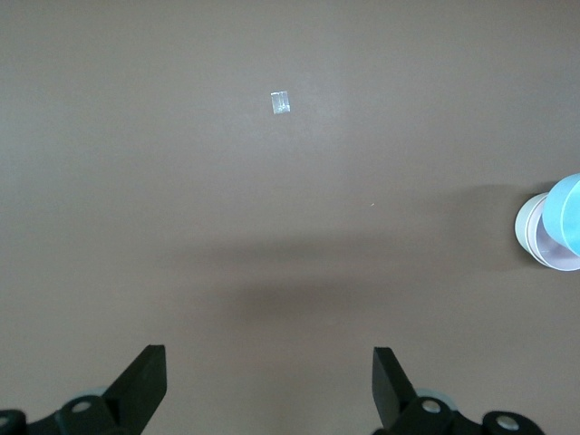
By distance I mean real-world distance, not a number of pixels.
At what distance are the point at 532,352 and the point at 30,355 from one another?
825 mm

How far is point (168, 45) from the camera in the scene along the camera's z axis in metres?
0.494

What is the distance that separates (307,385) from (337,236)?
0.256 meters

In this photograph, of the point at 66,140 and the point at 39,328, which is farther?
the point at 39,328

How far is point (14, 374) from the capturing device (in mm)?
579

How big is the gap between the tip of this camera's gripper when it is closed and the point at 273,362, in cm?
44.3

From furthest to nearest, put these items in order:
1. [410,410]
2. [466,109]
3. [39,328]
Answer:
1. [39,328]
2. [466,109]
3. [410,410]

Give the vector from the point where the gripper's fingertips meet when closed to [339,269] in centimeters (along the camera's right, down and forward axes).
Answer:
(8.3, 1.3, 38.4)

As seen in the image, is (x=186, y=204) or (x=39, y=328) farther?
(x=39, y=328)

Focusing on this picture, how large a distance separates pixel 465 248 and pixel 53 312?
0.664 meters

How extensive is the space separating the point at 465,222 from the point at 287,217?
0.272 m

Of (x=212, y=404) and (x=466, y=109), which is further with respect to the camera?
(x=212, y=404)

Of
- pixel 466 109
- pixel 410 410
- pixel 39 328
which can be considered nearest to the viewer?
pixel 410 410

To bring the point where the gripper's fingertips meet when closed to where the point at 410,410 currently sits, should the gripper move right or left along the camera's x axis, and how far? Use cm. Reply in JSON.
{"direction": "right", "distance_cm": 4.5}

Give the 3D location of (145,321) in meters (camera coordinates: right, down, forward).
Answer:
(-0.238, 0.161, 0.563)

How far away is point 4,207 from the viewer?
0.534 meters

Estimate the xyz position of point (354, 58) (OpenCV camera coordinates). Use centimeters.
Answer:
(8.8, -23.2, 49.7)

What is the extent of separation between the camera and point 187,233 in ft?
1.771

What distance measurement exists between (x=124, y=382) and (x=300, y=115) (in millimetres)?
449

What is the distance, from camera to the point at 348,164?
1.713 ft

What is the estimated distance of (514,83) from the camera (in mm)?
502

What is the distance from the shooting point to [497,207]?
0.532 meters

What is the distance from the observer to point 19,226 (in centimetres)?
53.8

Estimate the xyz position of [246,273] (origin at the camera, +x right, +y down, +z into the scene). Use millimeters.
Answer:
(-72, 81, 550)

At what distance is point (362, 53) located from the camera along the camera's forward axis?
0.496 m

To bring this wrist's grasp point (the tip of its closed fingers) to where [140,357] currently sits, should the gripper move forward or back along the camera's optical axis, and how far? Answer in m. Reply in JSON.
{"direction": "back", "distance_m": 0.028}

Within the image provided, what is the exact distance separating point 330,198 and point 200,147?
0.678 feet
